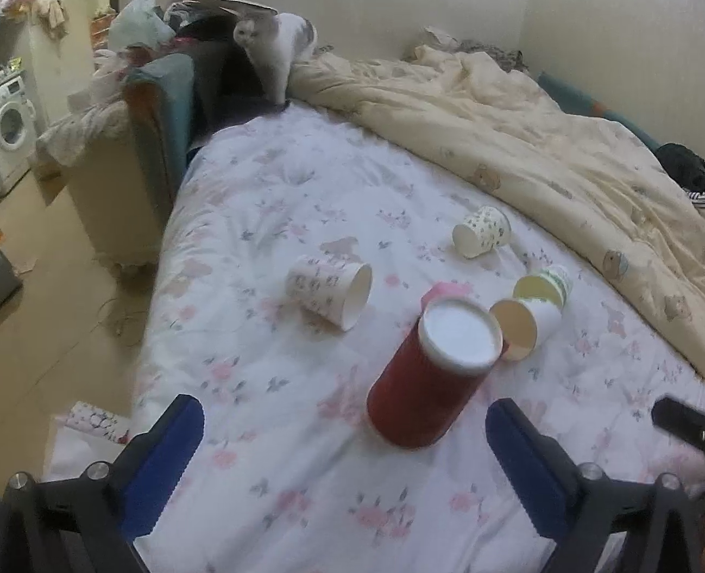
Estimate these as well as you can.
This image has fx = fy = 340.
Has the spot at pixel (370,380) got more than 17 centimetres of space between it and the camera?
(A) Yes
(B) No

A

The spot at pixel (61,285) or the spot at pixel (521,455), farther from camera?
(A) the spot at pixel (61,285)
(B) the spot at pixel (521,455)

A

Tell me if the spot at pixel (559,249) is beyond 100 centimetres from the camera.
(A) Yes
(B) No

B

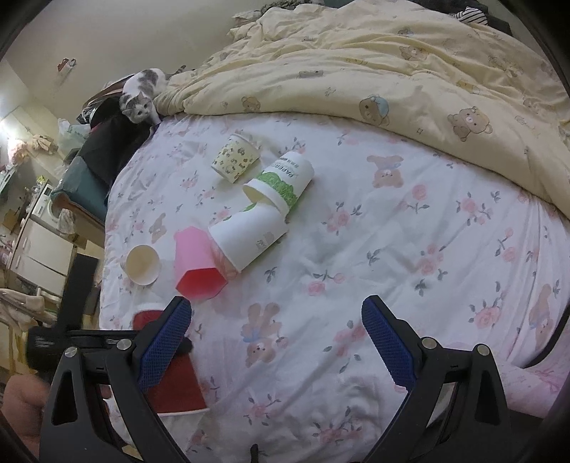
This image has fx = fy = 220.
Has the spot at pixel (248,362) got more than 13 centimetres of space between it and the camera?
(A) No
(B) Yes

B

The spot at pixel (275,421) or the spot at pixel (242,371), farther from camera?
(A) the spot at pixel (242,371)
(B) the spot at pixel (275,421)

A

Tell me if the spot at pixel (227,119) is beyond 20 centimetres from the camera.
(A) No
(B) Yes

B

